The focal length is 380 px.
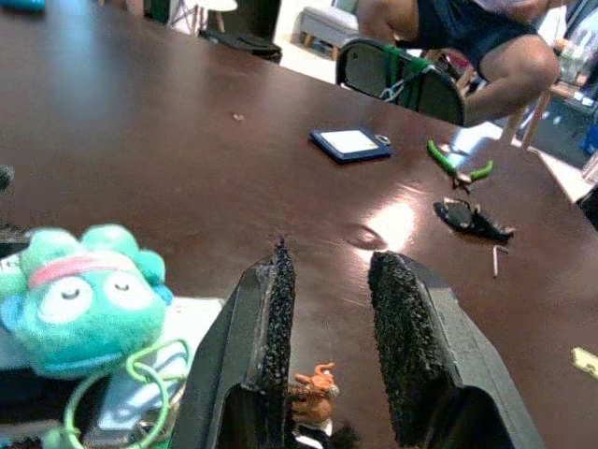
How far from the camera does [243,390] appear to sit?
0.065m

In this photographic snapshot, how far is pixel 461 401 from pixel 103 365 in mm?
164

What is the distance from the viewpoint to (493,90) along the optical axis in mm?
1072

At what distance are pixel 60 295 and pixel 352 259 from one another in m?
0.216

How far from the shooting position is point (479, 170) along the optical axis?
1.804 ft

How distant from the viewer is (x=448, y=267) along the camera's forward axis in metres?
0.352

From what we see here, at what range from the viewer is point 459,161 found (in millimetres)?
575

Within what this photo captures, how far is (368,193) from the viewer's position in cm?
42.4

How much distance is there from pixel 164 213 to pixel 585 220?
546mm

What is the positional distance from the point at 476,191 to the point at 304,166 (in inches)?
9.60

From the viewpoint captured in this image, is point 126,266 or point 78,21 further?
point 78,21

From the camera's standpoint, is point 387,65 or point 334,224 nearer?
point 334,224

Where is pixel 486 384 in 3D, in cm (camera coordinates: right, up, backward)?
(3.3, -2.9, -6.7)

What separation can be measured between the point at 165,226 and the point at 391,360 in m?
0.247

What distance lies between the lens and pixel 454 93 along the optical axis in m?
0.925

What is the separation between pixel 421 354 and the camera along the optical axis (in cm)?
7.2

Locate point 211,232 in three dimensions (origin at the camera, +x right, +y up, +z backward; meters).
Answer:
(-0.070, -0.010, -0.307)

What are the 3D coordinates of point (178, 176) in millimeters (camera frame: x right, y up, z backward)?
(-113, 41, -358)

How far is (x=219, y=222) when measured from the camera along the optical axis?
319mm

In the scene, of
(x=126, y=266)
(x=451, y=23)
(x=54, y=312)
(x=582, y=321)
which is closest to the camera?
(x=54, y=312)

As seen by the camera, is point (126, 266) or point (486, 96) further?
point (486, 96)

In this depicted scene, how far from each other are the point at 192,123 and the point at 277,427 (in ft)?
1.383

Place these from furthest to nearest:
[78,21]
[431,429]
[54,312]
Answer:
1. [78,21]
2. [54,312]
3. [431,429]
